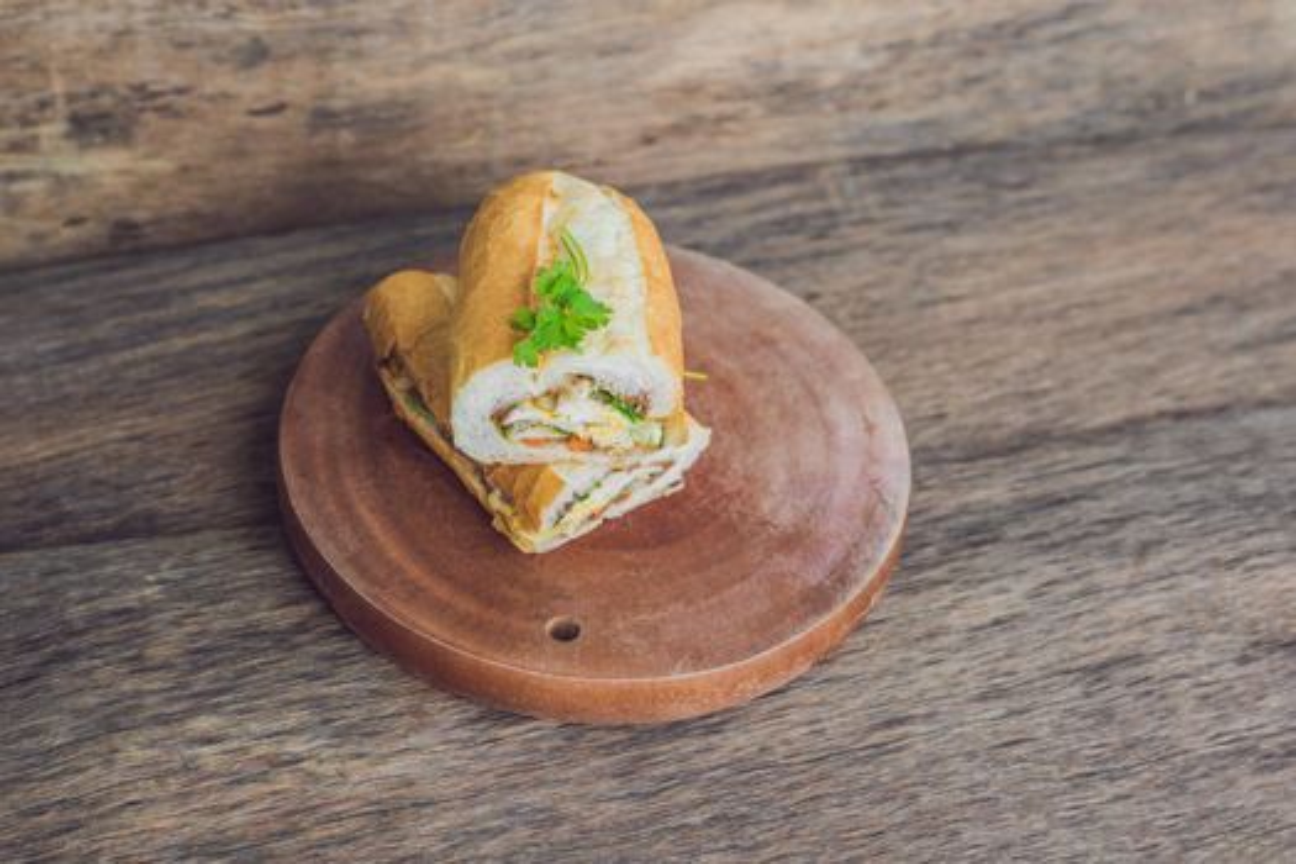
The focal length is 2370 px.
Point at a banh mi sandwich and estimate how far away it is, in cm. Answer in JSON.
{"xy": [507, 485], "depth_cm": 82.3}
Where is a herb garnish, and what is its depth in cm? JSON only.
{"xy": [559, 307], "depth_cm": 81.0}
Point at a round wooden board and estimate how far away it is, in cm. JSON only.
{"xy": [635, 571], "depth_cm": 81.7}
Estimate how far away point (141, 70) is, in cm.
96.3
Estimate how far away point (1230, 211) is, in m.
1.077
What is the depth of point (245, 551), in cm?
84.3
